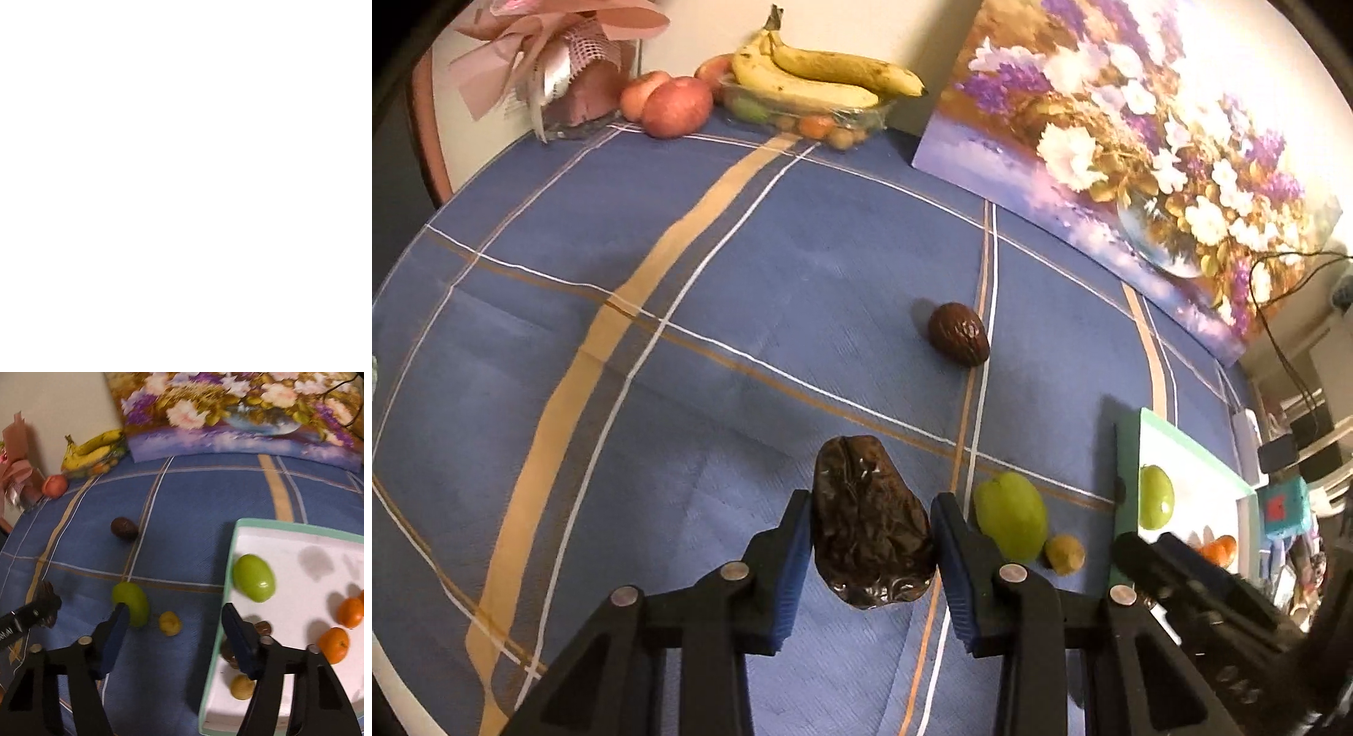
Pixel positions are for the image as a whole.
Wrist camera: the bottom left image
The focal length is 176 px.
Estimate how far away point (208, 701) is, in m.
0.128
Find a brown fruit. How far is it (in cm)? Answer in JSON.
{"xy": [124, 529], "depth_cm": 23.7}
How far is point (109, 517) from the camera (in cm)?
29.0
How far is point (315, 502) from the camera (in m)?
0.197
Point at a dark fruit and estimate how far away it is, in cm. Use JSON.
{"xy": [262, 628], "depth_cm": 13.7}
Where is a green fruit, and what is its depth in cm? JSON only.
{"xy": [254, 582], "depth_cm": 14.7}
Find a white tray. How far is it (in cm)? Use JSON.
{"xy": [315, 533], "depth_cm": 16.2}
